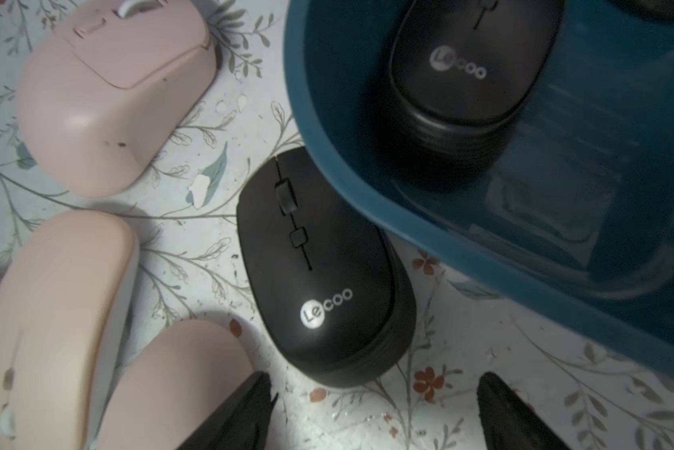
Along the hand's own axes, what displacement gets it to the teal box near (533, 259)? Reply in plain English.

Getting the fingertips onto the teal box requires moving 69 millimeters right, 27 millimeters up and 40 millimeters forward.

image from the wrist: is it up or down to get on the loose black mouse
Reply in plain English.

In my own camera frame, to point at the loose black mouse I have to go up.

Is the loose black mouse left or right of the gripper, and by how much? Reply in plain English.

Laterally, the loose black mouse lies away from the gripper tips by 18 millimeters left.

